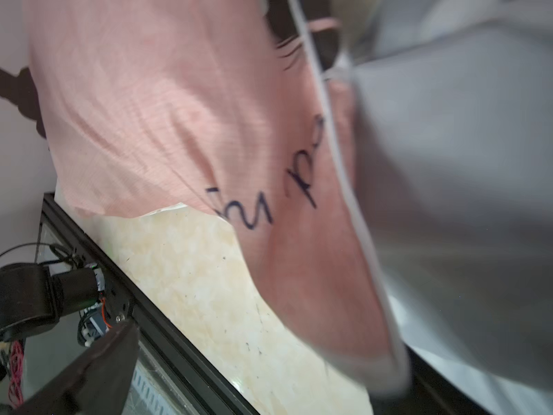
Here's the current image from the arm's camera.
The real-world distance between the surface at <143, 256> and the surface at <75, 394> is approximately 12.8in.
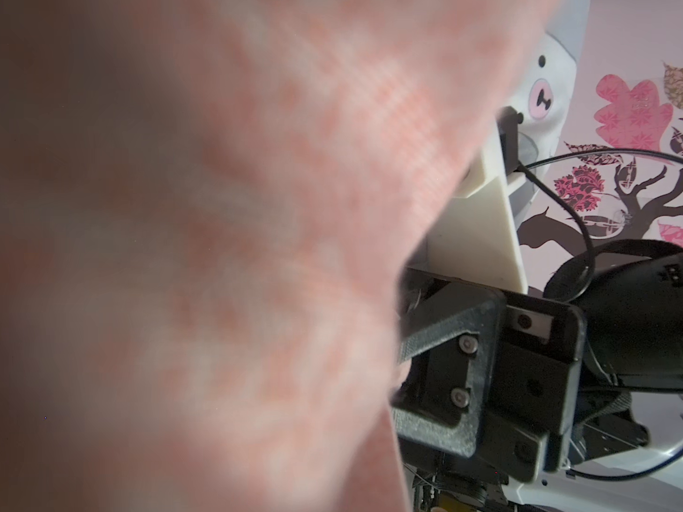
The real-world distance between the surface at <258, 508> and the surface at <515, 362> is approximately 4.6in.
